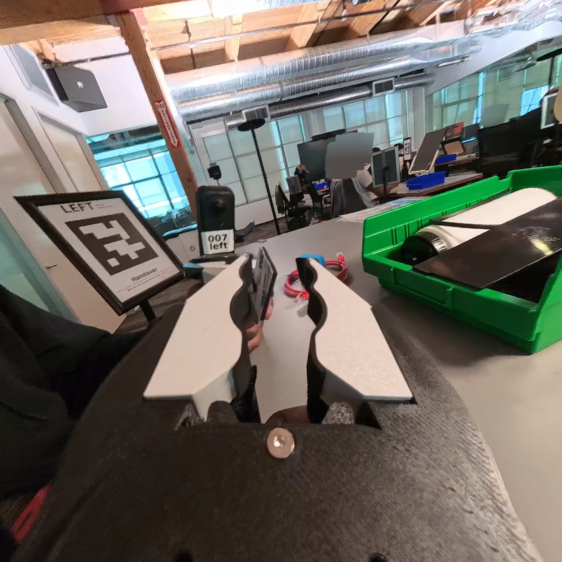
point (391, 164) observed depth (metres) = 2.12
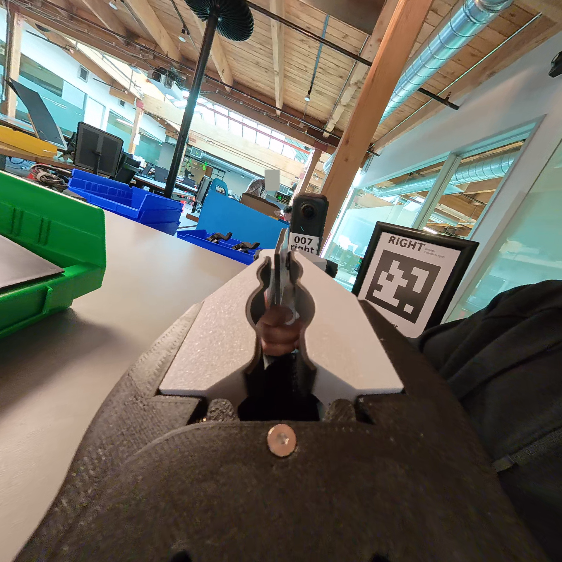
point (147, 200) observed depth (metres) = 0.69
